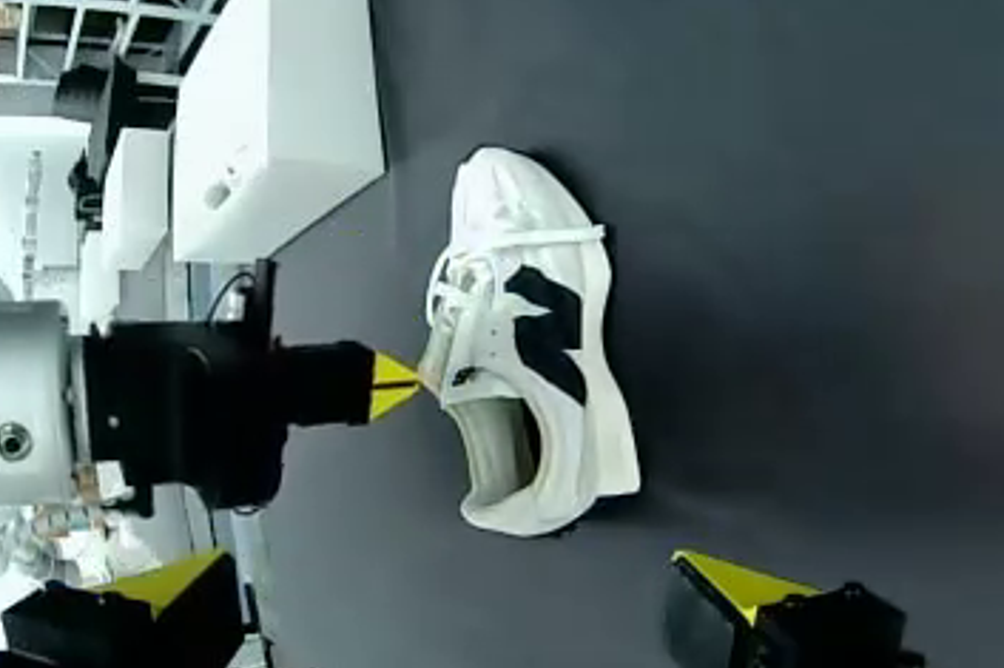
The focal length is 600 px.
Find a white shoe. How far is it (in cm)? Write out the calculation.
Position in the image: (516, 299)
Endpoints: (424, 354), (602, 328)
Size in the image = √((602 - 424)² + (354 - 328)²) = 180 px
Real size ≈ 12.6 cm
Distance from the camera = focal length · real size / size in the image = 600 · 12.6 / 180 = 42.0 cm
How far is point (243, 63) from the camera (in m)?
0.728
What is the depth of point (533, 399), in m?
0.369
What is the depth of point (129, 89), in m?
2.968
